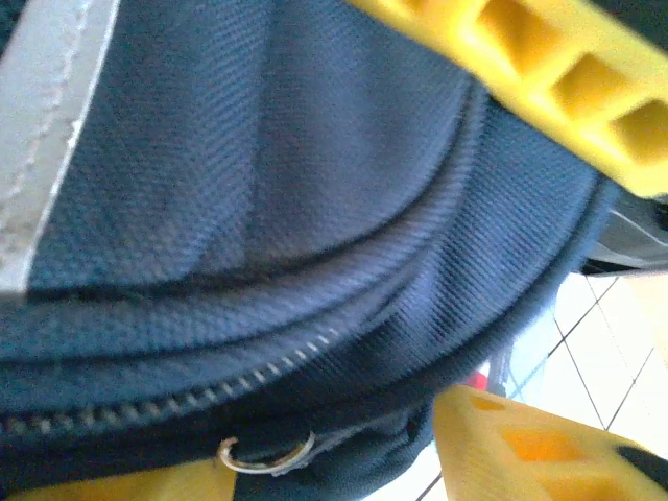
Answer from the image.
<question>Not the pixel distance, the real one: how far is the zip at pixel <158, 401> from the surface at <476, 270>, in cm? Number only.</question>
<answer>4.6</answer>
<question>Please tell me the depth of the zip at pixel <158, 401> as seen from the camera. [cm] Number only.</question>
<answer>5.1</answer>
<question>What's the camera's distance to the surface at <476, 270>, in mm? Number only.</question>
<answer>59</answer>
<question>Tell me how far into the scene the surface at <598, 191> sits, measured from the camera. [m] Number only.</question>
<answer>0.066</answer>
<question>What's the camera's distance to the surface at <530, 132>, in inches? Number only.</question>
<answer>2.5</answer>
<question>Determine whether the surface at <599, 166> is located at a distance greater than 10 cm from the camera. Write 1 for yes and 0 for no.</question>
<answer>0</answer>
